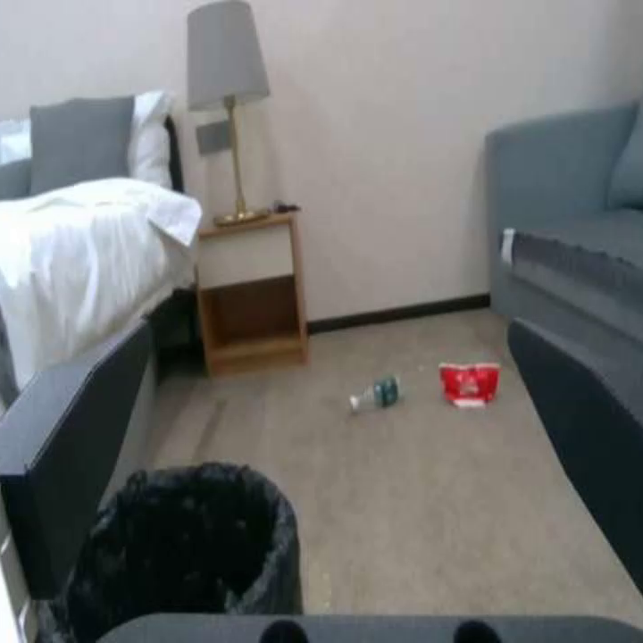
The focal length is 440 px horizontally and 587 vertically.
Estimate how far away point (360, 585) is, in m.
0.766
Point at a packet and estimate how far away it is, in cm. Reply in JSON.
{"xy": [469, 384], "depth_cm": 123.7}
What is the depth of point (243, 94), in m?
1.559
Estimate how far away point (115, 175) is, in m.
1.568
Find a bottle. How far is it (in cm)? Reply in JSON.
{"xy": [376, 394], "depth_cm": 130.9}
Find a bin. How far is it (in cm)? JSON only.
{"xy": [191, 544], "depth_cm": 58.2}
